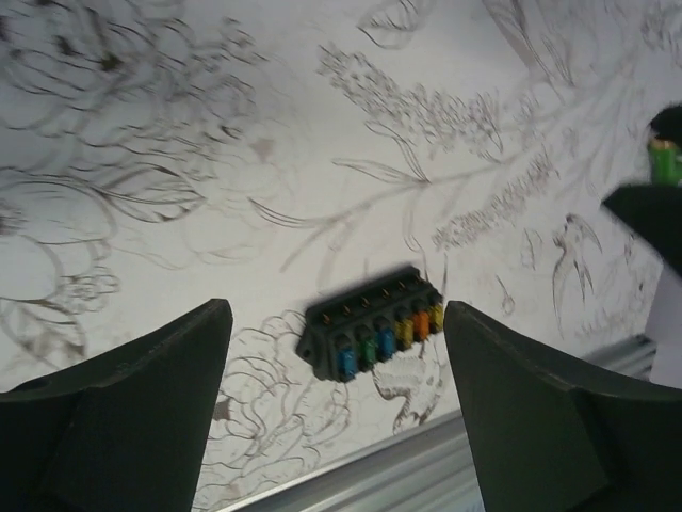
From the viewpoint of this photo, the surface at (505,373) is 9.2 centimeters away.
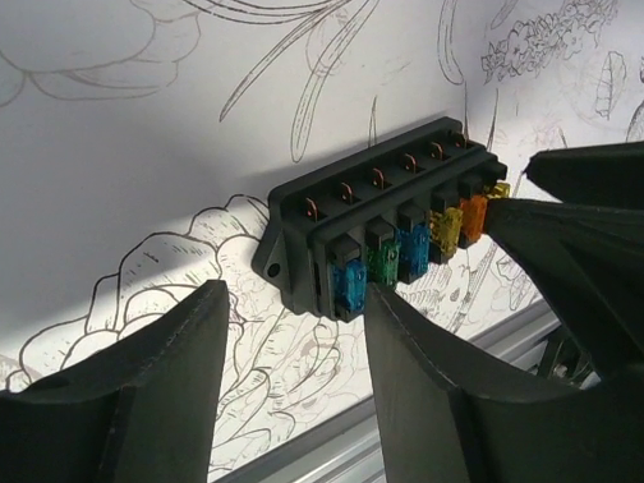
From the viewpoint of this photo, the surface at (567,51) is 25.6 centimeters away.
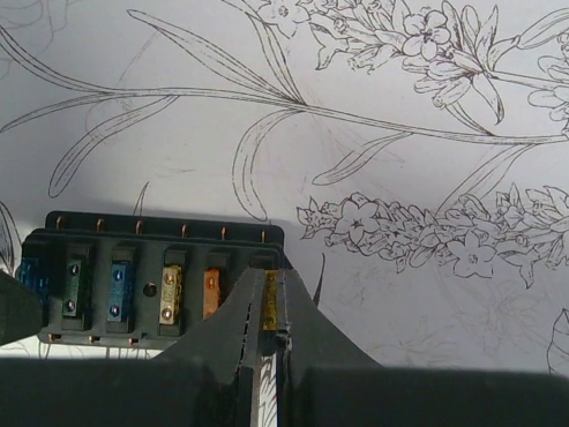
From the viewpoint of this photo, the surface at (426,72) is 19.5 centimeters away.
